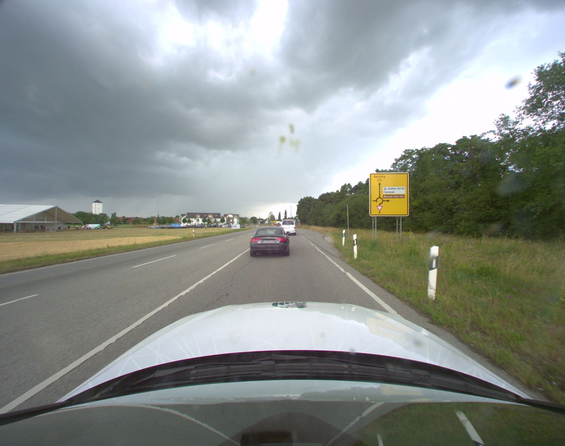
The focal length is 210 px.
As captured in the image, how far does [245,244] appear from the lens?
16.0m

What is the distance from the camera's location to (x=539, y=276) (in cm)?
502

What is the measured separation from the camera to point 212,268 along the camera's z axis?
7.22 m

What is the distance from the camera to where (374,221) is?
27.3m

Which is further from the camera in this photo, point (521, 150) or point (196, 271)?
point (521, 150)

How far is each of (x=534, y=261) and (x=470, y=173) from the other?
14.8m

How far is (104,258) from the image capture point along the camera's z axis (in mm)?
10516

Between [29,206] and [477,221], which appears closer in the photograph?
[477,221]

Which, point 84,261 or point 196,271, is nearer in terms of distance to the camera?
point 196,271

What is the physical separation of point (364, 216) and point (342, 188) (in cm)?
2981

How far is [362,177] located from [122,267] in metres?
14.0

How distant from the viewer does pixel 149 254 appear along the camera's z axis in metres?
11.5

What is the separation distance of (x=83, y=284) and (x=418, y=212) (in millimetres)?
25769

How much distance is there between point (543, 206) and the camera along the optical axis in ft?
32.3

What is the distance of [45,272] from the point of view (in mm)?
7316

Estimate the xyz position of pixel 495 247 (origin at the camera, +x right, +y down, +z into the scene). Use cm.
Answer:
(880, 109, 889)

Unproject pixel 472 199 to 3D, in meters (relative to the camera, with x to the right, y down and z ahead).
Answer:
(13.34, -1.61, 15.18)

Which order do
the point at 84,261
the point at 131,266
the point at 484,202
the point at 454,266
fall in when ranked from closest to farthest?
the point at 454,266, the point at 131,266, the point at 84,261, the point at 484,202

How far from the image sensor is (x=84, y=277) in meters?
6.49

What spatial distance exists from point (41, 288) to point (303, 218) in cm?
7550

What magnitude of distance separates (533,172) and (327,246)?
10.5 m

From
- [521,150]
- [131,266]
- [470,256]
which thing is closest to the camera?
[470,256]

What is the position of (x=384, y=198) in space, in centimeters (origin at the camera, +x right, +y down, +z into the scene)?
(663, -159, 1435)
